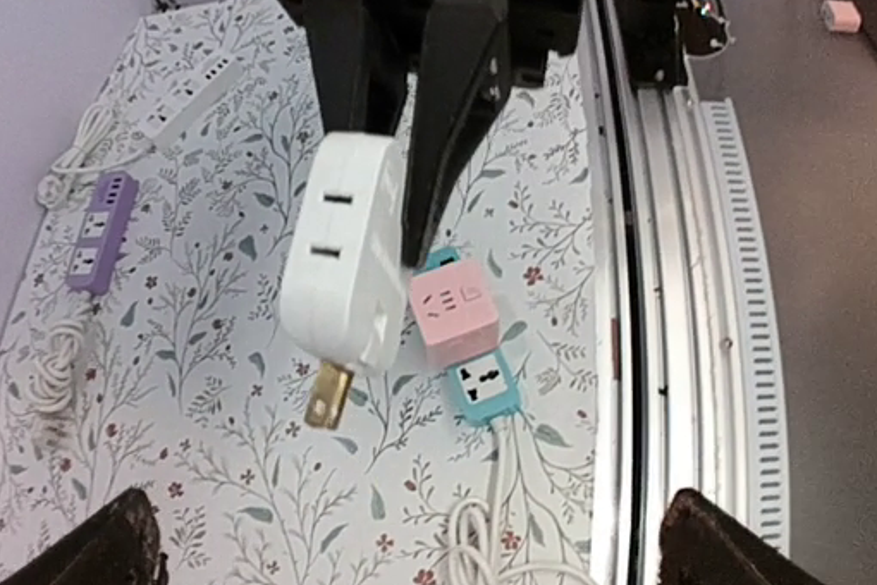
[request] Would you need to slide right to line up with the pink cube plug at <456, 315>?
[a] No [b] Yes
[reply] [b]
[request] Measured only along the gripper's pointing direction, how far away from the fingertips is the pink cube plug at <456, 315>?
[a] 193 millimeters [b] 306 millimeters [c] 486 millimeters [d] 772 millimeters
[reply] [b]
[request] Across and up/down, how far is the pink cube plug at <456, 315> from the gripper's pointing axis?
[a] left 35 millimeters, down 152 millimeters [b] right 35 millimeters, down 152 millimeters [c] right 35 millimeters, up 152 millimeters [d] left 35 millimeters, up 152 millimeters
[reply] [b]
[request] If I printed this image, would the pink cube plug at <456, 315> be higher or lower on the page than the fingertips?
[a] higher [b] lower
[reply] [a]
